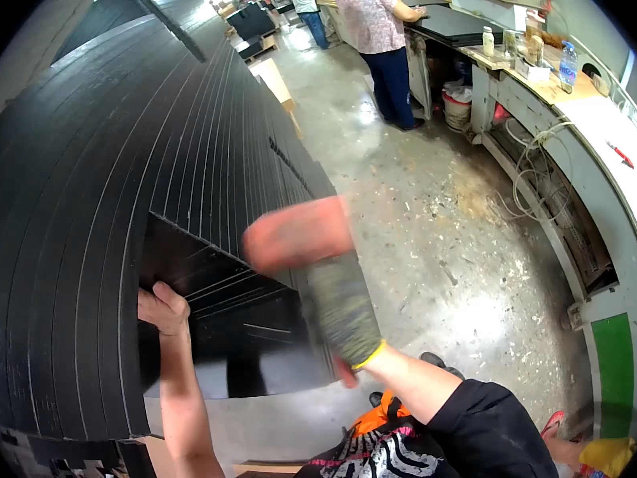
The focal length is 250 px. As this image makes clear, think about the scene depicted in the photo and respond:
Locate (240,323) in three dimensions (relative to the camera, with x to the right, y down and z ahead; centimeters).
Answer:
(-14.0, 14.9, 40.1)

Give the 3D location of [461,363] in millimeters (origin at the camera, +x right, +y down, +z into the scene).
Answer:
(767, 647, 1012)

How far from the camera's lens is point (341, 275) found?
0.274 m

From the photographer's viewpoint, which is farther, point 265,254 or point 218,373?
point 218,373

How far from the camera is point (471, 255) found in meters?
1.194

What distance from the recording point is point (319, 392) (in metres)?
1.156

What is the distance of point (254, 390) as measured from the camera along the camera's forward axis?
342 millimetres

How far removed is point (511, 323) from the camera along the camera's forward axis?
3.172 ft

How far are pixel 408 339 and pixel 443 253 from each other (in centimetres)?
52.3

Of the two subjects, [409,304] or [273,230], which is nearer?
[273,230]

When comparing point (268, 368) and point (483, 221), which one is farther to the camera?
point (483, 221)

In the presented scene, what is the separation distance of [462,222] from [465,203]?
0.480 ft

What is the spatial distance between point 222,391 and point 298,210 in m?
0.356

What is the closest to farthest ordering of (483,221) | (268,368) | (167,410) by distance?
1. (167,410)
2. (268,368)
3. (483,221)

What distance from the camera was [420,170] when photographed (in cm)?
153.7

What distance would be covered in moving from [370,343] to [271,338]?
0.184m

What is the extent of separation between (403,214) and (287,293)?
4.131 feet

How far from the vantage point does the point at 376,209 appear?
156.1 centimetres

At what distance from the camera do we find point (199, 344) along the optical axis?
1.365 feet

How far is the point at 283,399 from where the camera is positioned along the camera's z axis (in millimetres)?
1225

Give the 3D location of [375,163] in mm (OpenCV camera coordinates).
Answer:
(410, -542, 1667)

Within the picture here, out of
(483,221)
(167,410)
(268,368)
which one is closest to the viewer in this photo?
(167,410)

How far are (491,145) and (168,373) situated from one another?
1.809 m
